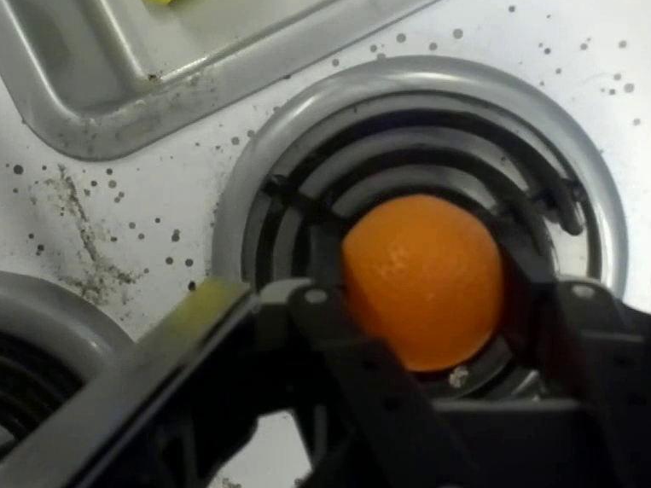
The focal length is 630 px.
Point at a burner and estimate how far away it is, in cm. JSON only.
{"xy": [425, 124], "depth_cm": 20.9}
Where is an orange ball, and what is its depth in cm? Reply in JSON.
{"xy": [421, 251], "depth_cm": 14.9}
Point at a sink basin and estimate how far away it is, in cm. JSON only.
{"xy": [121, 65], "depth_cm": 27.3}
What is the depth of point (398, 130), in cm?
21.0
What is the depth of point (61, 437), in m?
0.087
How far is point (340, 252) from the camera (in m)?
0.150
